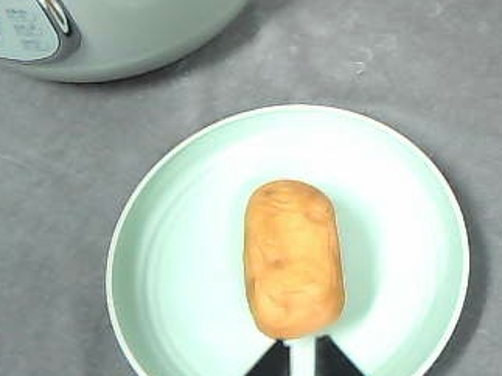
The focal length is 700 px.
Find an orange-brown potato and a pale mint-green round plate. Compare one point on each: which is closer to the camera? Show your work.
Orange-brown potato: pixel (292, 264), depth ~ 34.8 cm
Pale mint-green round plate: pixel (188, 336), depth ~ 38.7 cm
Depths: 34.8 < 38.7
Closer: orange-brown potato
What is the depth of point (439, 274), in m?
0.384
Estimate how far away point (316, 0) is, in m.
0.515
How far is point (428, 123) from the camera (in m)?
0.451
